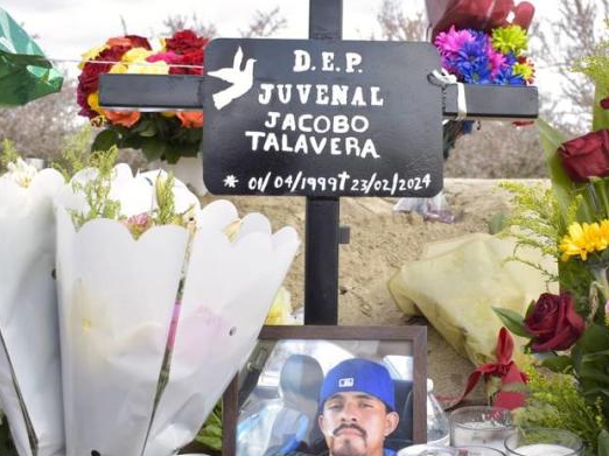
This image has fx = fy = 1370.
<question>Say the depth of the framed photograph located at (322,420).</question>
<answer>133.9cm</answer>
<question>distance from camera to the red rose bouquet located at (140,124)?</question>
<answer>226.6cm</answer>
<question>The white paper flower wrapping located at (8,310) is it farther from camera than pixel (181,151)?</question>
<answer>No</answer>
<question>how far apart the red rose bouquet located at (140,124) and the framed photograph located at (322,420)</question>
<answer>105.3cm</answer>
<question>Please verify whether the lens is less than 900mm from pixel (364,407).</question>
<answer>No</answer>
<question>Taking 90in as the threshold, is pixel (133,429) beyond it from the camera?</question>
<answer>No</answer>
